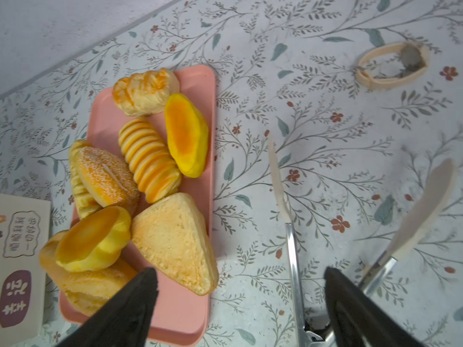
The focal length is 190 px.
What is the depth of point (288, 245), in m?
0.231
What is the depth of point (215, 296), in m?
0.254
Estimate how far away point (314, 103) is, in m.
0.267
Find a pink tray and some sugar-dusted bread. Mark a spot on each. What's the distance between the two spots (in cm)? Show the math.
Pink tray: pixel (180, 318), depth ≈ 25.9 cm
Sugar-dusted bread: pixel (168, 228), depth ≈ 24.0 cm
Offset across the image ≈ 11.9 cm
Depth offset = 25.9 - 24.0 = 1.9 cm
Total distance = sqrt(offset across the image^2 + depth offset^2) = sqrt(11.9^2 + 1.9^2) = 12.1 cm
